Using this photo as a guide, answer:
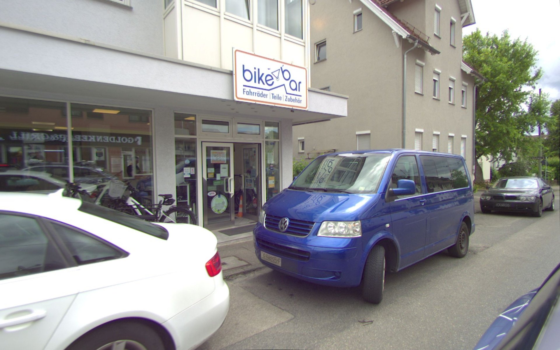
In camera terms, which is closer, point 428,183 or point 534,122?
point 428,183

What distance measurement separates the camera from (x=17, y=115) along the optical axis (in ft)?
26.7

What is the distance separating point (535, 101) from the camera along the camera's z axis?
28.3m

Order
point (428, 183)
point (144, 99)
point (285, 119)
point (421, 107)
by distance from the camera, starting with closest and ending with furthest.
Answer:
point (428, 183)
point (144, 99)
point (285, 119)
point (421, 107)

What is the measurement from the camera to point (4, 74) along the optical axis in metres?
3.85

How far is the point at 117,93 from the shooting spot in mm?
5126

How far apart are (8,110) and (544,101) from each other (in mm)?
39011

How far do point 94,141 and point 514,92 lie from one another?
102ft

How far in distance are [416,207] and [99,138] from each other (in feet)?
33.9

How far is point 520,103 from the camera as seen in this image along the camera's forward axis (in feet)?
97.3

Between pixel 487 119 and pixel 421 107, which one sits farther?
pixel 487 119

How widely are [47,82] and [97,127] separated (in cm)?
650

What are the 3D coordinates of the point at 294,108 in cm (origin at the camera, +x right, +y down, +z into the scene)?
(43, -141, 668)

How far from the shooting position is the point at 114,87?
15.4ft

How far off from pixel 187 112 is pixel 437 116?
12.7 meters

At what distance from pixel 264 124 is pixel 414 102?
811 centimetres

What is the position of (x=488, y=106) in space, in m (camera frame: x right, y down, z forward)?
(19.49, -5.73, 26.54)

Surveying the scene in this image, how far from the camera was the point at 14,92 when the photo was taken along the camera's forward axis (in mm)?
4657

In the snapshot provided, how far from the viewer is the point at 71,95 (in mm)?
5136

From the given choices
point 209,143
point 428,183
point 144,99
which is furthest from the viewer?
point 209,143

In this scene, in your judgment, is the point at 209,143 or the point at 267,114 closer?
the point at 209,143

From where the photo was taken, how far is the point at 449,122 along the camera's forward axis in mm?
15190

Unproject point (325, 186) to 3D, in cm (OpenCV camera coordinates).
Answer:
(70, 20, 406)
